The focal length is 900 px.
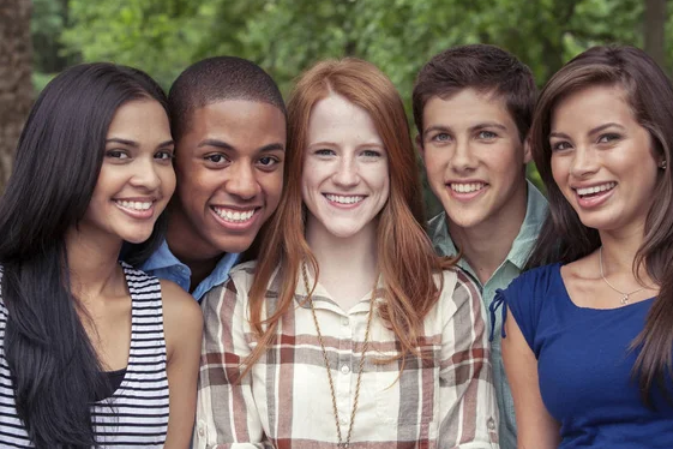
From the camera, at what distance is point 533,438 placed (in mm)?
3112

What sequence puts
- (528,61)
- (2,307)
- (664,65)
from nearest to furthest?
(2,307) < (664,65) < (528,61)

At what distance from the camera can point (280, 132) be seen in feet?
11.0

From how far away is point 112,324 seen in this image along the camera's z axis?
3080 millimetres

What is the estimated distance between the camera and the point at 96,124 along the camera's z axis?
289cm

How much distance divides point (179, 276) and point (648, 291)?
172cm

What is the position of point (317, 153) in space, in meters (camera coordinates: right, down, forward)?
(-0.07, -0.27, 3.37)

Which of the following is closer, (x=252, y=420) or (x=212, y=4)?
(x=252, y=420)

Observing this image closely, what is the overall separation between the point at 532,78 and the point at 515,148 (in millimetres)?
400

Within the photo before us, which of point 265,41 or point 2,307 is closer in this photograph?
point 2,307

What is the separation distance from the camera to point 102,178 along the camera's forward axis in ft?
9.59

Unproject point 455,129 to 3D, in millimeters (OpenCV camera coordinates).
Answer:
(471, -378, 3574)

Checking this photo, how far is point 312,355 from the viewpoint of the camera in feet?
10.7

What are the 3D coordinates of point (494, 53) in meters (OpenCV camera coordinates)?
(0.66, -0.71, 3.75)

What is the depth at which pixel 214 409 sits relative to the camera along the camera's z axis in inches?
126

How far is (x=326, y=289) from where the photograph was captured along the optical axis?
338cm

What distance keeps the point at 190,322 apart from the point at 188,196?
484 mm

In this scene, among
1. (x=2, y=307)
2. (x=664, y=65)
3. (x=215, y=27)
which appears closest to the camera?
(x=2, y=307)

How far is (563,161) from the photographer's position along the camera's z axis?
308 centimetres

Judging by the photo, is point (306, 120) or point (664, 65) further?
point (664, 65)

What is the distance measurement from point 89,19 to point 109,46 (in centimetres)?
201

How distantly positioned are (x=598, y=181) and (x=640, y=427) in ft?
2.61

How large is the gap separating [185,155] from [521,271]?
1.38 m
